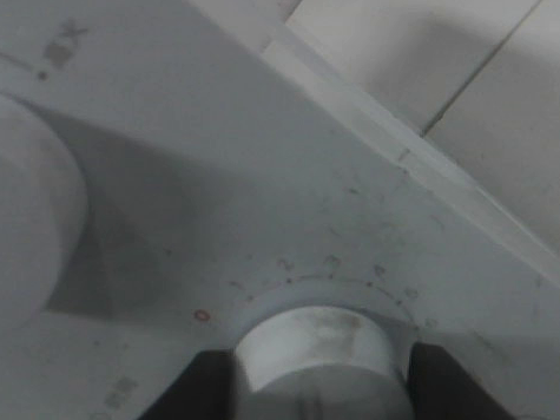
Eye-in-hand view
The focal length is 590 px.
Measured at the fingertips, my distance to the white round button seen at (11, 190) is 2.7 inches.
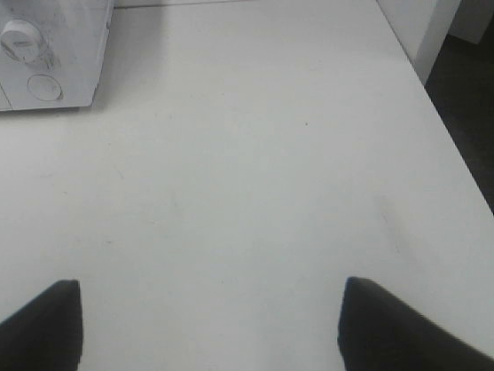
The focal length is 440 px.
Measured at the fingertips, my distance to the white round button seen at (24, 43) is 15.8 inches.
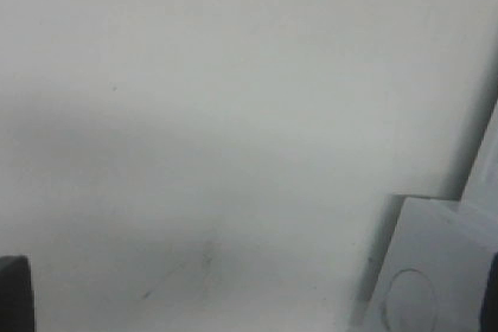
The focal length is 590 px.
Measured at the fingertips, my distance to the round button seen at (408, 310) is 7.2 inches.
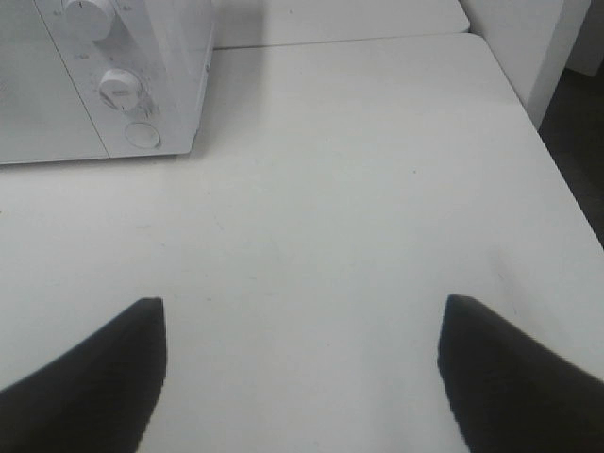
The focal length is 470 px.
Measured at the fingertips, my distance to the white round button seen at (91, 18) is 14.7 inches.
